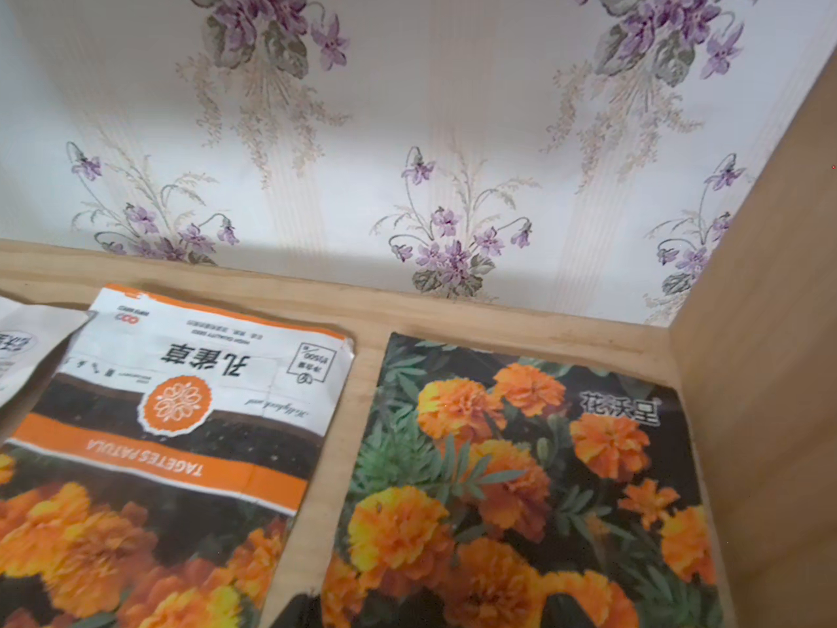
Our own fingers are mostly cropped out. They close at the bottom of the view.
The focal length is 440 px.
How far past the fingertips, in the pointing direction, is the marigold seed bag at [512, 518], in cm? 4.1 cm.
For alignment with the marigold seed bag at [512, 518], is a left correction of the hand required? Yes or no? No.
